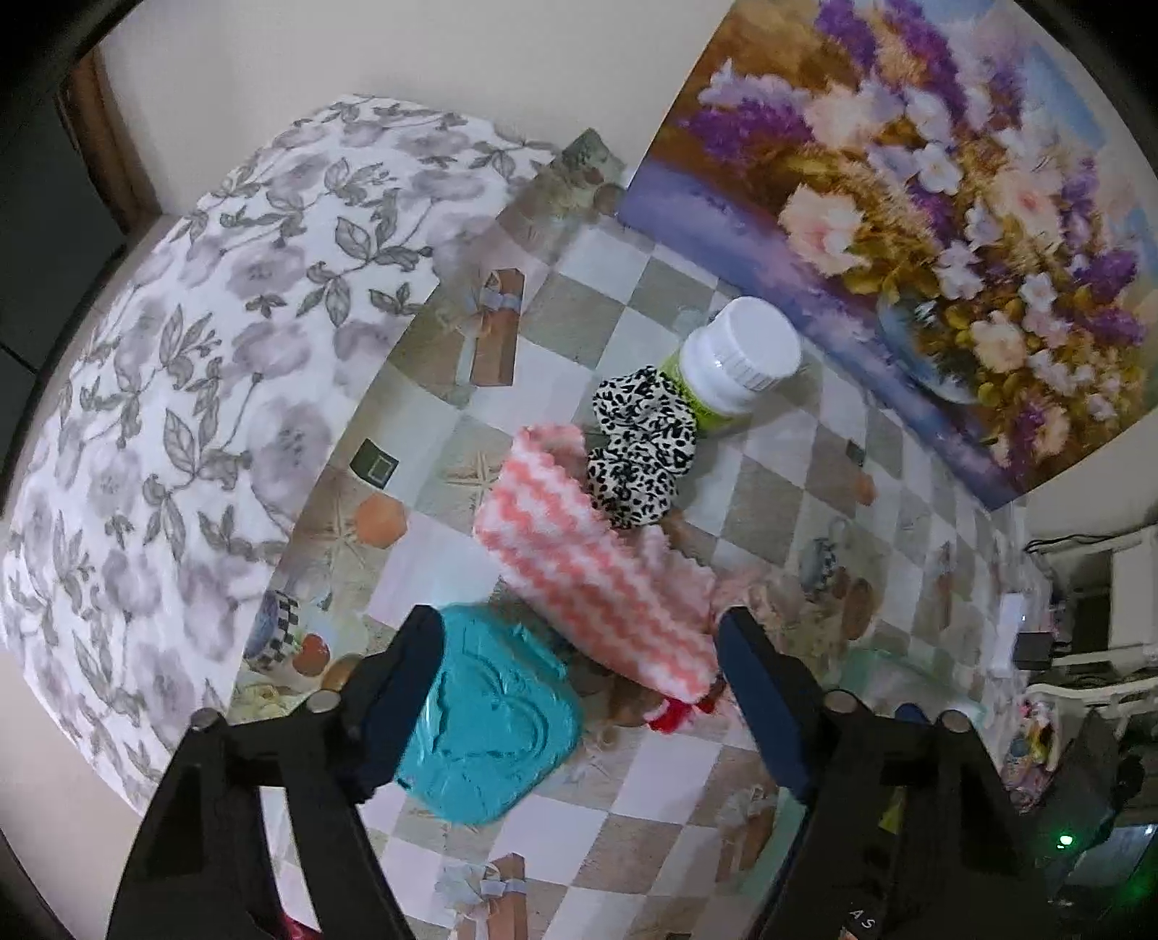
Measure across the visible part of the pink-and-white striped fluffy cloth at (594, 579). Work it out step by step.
Real size ~ 8.2 cm
Edges: (549, 622), (653, 525)
Size in the image = sqrt((653 - 549)**2 + (622 - 525)**2) = 142 px
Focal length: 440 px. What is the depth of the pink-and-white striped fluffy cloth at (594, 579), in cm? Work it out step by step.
Depth = focal length * real size / size in the image = 440 * 8.2 / 142 = 25.4 cm
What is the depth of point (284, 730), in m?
0.061
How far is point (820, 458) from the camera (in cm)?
32.4
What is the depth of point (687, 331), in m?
0.316
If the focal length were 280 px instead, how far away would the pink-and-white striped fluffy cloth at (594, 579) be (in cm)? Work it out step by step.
Depth = focal length * real size / size in the image = 280 * 8.2 / 142 = 16.2 cm
